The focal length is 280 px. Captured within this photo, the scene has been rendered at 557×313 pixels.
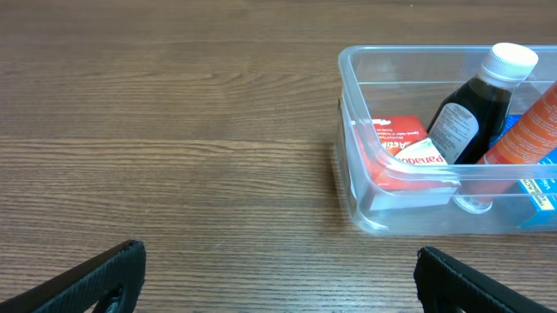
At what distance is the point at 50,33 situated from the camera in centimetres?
43.4

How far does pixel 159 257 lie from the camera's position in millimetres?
214

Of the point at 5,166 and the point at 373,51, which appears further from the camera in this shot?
the point at 5,166

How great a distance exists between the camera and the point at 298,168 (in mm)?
274

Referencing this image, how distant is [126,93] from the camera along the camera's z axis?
1.126ft

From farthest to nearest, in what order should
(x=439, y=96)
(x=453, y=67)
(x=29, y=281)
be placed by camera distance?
(x=439, y=96)
(x=453, y=67)
(x=29, y=281)

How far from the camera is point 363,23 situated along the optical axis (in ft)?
1.60

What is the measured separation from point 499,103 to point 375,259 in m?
0.15

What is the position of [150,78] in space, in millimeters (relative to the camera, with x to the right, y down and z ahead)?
(-168, -102, 363)

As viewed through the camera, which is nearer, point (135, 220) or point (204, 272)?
point (204, 272)

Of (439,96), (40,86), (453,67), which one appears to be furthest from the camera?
(40,86)

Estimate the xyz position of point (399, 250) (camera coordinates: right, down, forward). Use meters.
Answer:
(0.094, 0.074, 0.223)

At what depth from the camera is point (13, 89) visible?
342 millimetres

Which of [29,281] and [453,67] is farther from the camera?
[453,67]

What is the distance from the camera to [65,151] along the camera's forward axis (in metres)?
0.28

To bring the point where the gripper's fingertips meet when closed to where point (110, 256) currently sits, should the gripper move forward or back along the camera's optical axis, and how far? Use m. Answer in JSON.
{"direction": "back", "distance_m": 0.017}

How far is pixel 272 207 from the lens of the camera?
0.24 m

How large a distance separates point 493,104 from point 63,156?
1.264 feet

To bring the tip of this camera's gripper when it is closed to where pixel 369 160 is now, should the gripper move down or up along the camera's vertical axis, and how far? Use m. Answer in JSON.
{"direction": "up", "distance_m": 0.032}

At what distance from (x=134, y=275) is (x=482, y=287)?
97 millimetres

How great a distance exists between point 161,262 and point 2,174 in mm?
187

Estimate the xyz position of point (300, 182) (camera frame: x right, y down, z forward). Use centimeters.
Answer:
(1.9, 2.3, 26.4)

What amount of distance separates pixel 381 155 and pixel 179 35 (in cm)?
40.2

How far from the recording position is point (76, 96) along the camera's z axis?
0.34 m

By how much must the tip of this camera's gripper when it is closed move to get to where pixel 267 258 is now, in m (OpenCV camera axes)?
(-0.009, 0.044, 0.121)

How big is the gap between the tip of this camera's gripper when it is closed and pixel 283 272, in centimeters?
12.6

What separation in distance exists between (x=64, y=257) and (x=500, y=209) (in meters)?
0.33
